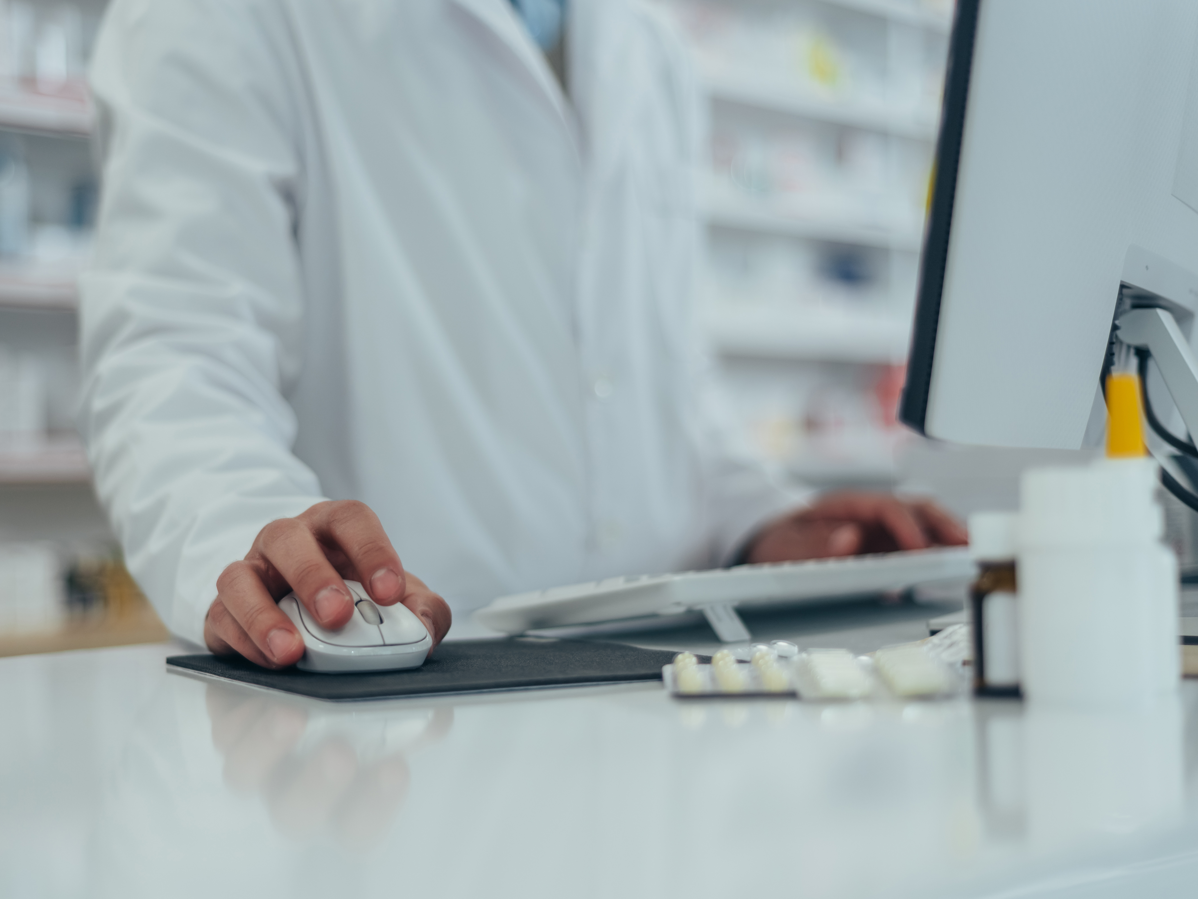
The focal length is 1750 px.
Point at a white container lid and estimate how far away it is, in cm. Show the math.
Position in the image: (1090, 504)
Endpoints: (1020, 513), (1155, 498)
Size in pixels = √((1155 - 1020)² + (513 - 498)²) = 136 px
Physical size ≈ 6.2 cm
Depth = focal length × physical size / size in pixels = 1750 × 6.2 / 136 = 79.8 cm
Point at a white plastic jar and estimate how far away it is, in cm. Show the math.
Position in the image: (1097, 585)
Endpoints: (1089, 467), (1108, 704)
Size in pixels = √((1108 - 1089)² + (704 - 467)²) = 238 px
Physical size ≈ 10.9 cm
Depth = focal length × physical size / size in pixels = 1750 × 10.9 / 238 = 80.1 cm
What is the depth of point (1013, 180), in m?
1.027
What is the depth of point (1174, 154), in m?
1.082
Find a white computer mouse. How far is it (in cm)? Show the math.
Position in the image: (361, 637)
Endpoints: (299, 633), (430, 641)
Size in pixels = √((430 - 299)² + (641 - 633)²) = 131 px
Physical size ≈ 7.5 cm
Depth = focal length × physical size / size in pixels = 1750 × 7.5 / 131 = 100.2 cm
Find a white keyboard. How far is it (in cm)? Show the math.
Position in the image: (726, 592)
Endpoints: (476, 616), (973, 568)
Size in pixels = √((973 - 476)² + (616 - 568)²) = 499 px
Physical size ≈ 32.7 cm
Depth = focal length × physical size / size in pixels = 1750 × 32.7 / 499 = 114.7 cm
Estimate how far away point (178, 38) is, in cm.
152.9
